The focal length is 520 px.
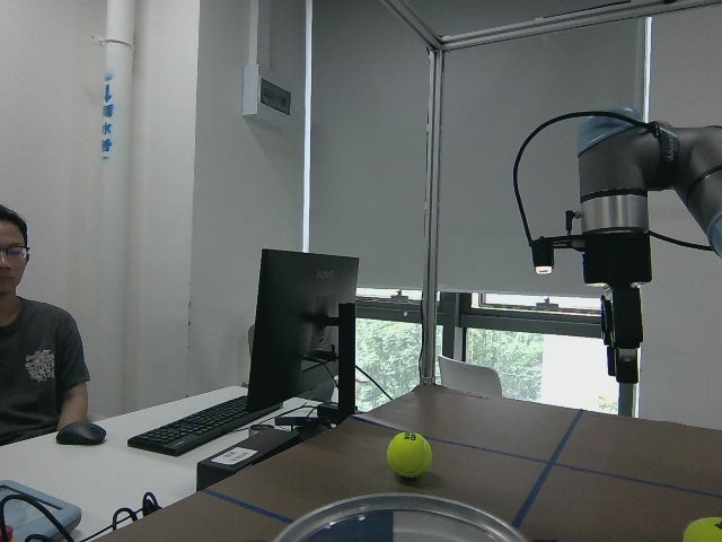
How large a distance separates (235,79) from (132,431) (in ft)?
5.845

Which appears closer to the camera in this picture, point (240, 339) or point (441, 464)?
point (441, 464)

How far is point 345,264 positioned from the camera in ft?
4.546

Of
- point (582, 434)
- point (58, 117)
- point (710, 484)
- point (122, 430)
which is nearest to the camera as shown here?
point (710, 484)

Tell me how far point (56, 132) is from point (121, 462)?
6.263 feet

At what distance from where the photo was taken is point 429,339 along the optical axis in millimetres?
1381

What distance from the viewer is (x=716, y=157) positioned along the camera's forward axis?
1.955 feet

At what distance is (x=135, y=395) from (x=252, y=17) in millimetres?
1890

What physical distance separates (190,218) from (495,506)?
190.9 cm

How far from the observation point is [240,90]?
2525mm

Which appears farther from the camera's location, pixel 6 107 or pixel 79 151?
pixel 79 151

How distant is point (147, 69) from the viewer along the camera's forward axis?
7.791 feet

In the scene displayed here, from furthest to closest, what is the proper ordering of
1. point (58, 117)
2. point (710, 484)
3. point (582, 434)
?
point (58, 117)
point (582, 434)
point (710, 484)

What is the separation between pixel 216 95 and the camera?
2372 mm

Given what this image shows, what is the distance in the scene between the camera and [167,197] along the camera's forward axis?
7.672 feet

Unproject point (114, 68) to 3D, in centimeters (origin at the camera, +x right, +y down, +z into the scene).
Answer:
(-108.1, -89.9, 229.3)

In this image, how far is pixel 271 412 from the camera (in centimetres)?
142.4

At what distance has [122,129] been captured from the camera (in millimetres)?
2331

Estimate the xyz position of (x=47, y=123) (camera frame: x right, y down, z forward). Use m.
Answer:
(-1.414, -0.675, 2.359)

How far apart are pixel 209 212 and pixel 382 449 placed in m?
1.732

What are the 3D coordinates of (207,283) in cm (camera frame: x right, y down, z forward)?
(-69.9, 4.9, 237.5)

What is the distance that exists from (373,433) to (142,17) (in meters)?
2.263

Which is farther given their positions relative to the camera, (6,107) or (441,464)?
(6,107)
